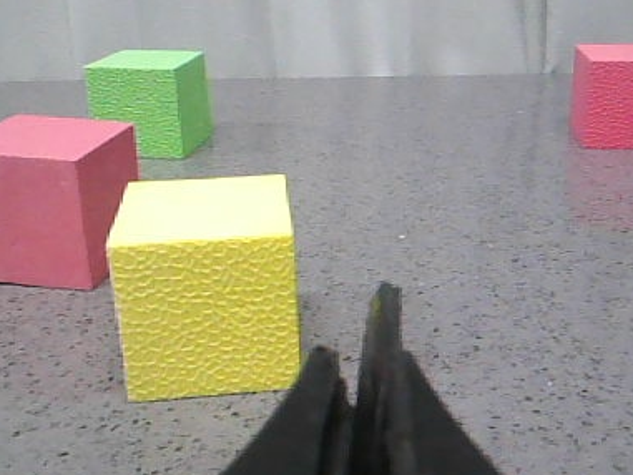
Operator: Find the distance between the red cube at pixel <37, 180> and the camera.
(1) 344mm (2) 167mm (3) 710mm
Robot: 1
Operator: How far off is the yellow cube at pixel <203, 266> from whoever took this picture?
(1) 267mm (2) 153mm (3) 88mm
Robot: 1
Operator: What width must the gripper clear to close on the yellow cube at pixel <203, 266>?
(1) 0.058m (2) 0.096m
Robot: 1
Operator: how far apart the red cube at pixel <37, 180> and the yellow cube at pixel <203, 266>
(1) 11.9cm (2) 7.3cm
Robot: 1
